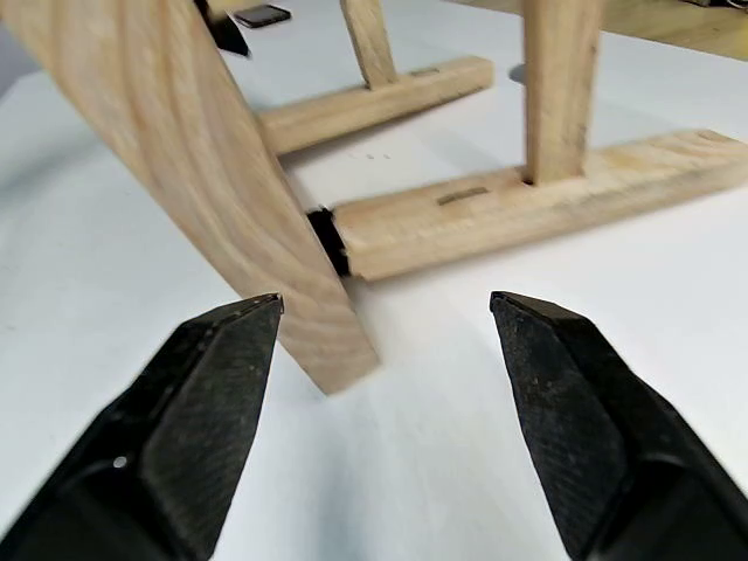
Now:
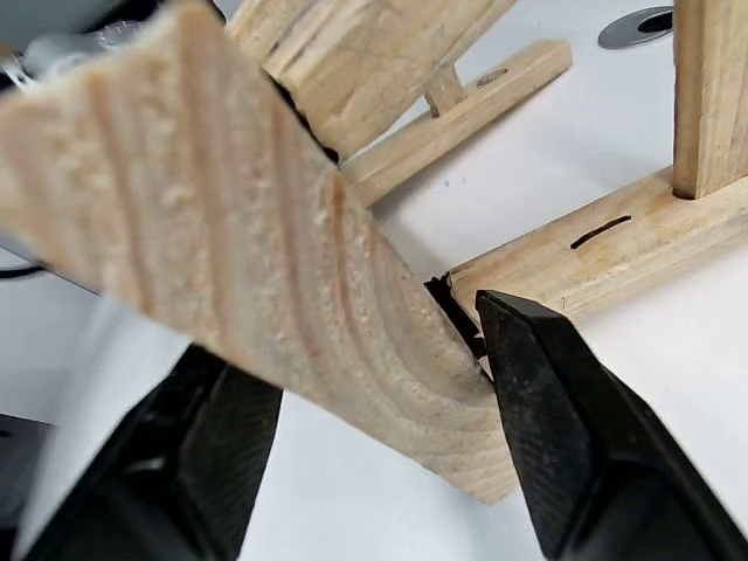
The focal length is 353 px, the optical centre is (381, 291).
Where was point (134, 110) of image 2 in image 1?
out of view
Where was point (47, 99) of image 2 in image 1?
out of view
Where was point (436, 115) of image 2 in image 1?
[368, 87]
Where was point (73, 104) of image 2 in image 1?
out of view
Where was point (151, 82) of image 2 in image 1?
out of view
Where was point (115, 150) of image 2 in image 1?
out of view
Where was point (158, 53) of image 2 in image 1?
out of view
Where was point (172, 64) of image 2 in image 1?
out of view
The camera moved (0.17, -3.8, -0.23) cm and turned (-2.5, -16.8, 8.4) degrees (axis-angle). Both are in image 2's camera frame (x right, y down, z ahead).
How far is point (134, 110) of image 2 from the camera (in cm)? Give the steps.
Same point in image 1: out of view, so can't triangulate
Depth: about 4.9 cm
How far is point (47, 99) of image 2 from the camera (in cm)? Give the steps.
Same point in image 1: out of view, so can't triangulate
Depth: about 4.4 cm
